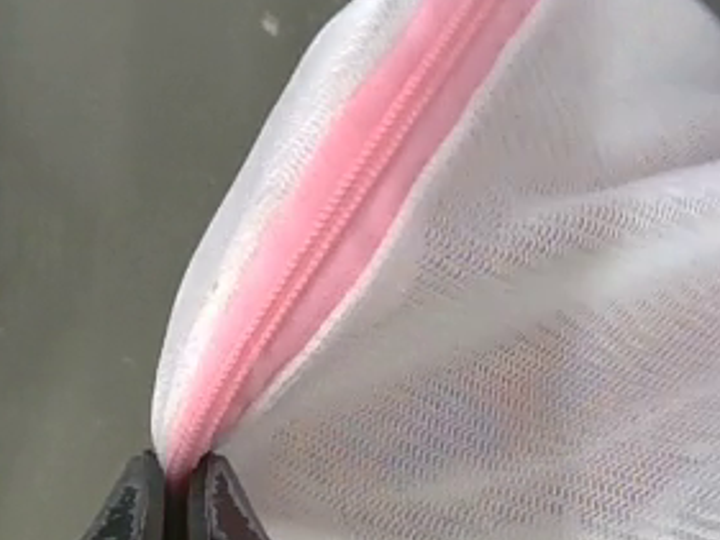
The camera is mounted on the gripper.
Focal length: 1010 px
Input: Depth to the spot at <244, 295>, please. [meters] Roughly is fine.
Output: 0.13 m
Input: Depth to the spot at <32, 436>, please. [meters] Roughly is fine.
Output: 0.38 m
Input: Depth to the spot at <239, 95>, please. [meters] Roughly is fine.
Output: 0.36 m
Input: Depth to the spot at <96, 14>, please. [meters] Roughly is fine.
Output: 0.38 m
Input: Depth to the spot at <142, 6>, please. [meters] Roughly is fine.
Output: 0.37 m
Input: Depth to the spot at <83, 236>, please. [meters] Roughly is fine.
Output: 0.37 m
